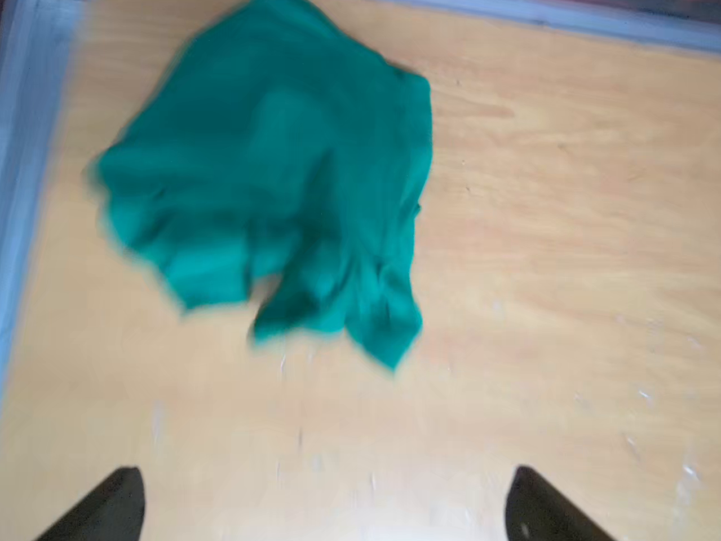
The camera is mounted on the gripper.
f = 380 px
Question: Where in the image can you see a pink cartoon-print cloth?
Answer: Pink cartoon-print cloth not visible.

